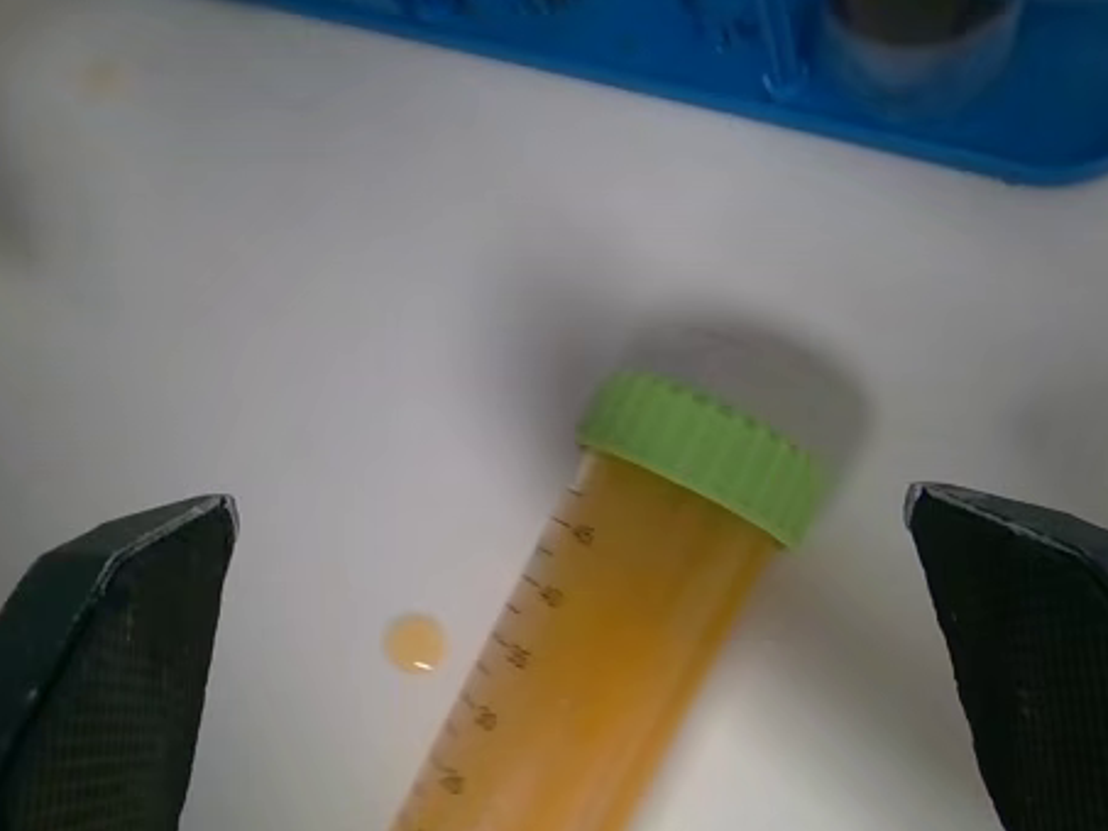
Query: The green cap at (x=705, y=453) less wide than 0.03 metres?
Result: yes
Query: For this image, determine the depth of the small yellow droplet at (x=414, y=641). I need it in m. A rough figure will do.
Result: 0.17 metres
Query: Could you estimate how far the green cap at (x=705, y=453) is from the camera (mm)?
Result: 131 millimetres
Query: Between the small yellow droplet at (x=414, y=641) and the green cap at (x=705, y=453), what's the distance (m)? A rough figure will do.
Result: 0.07 metres
